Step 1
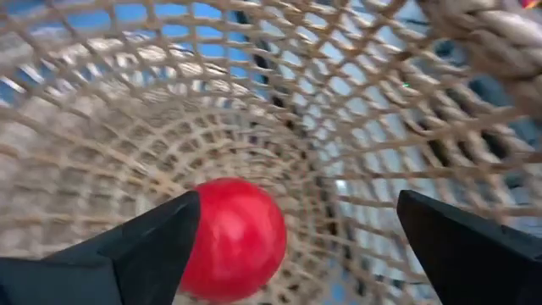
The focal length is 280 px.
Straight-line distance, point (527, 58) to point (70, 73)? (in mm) approx. 264 millimetres
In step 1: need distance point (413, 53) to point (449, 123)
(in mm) approx. 50 millimetres
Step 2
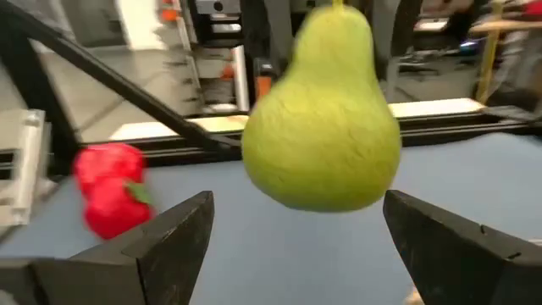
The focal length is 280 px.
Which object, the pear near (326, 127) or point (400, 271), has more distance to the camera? point (400, 271)
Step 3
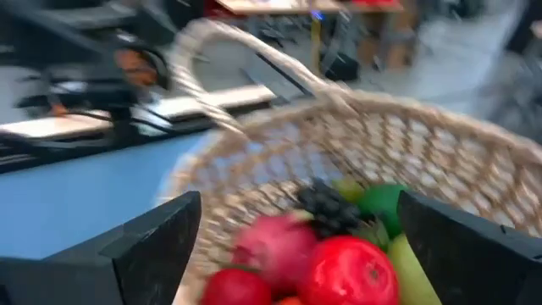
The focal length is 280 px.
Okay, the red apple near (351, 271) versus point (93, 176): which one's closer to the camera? the red apple near (351, 271)
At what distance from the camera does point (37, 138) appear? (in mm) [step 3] approx. 479 millimetres
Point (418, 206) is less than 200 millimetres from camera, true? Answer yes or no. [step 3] yes
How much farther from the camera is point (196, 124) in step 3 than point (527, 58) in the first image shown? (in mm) 488 millimetres
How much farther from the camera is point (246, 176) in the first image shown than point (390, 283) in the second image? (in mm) 46 millimetres
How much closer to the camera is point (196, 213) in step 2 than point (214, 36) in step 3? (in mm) 175 millimetres
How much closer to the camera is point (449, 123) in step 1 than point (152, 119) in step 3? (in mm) 396 millimetres
